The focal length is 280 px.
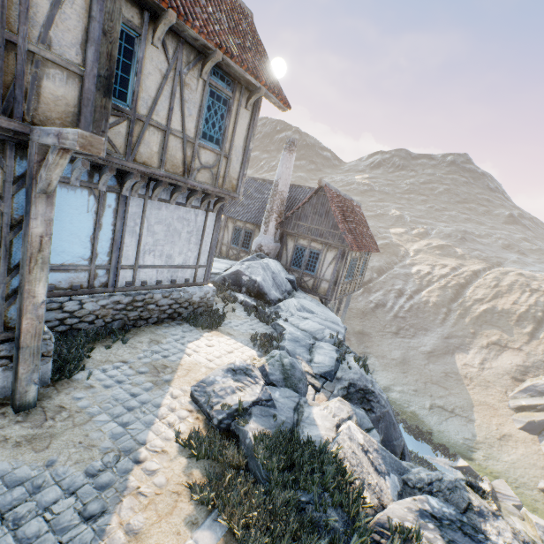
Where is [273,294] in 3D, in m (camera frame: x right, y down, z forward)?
(0.06, 0.95, 12.01)

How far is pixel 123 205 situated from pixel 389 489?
299 inches

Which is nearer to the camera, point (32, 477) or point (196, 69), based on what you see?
point (32, 477)

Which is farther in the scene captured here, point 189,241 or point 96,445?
point 189,241

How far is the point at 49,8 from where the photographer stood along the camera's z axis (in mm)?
3524

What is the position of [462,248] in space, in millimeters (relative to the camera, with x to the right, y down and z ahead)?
(37599, -4641, 55307)

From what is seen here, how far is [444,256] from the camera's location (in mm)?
52231

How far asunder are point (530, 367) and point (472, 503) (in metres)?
34.5

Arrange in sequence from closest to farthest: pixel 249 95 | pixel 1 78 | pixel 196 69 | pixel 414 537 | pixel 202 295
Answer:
1. pixel 1 78
2. pixel 414 537
3. pixel 196 69
4. pixel 249 95
5. pixel 202 295

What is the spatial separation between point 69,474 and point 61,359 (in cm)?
254

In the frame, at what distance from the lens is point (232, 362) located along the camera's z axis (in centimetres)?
596

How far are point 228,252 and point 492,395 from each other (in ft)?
90.2

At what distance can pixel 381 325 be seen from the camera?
35560 millimetres

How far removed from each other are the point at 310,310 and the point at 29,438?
360 inches

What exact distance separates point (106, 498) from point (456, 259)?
5960 cm

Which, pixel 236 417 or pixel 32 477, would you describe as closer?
pixel 32 477

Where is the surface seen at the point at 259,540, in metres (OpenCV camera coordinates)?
(-0.15, 3.07, 3.26)

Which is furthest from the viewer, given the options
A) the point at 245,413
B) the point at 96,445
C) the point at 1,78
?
the point at 245,413

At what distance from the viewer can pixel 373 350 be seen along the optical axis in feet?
105

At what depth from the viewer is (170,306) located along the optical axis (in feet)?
27.4

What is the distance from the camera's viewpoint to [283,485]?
152 inches

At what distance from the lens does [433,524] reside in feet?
12.7

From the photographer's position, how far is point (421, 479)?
181 inches
